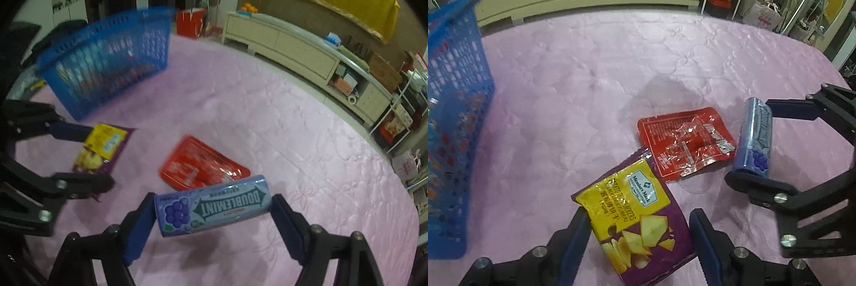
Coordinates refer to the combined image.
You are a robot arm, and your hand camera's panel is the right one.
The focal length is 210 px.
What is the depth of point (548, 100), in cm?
19.5
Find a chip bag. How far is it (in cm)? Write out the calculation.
Position in the image: (636, 228)
Endpoints: (601, 244), (676, 201)
Span in pixels = √((676 - 601)² + (244 - 201)²) = 86 px
True span ≈ 4.2 cm
Depth = focal length · true span / span in pixels = 210 · 4.2 / 86 = 10.3 cm
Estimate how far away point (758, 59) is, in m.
0.276
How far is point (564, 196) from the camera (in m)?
0.151
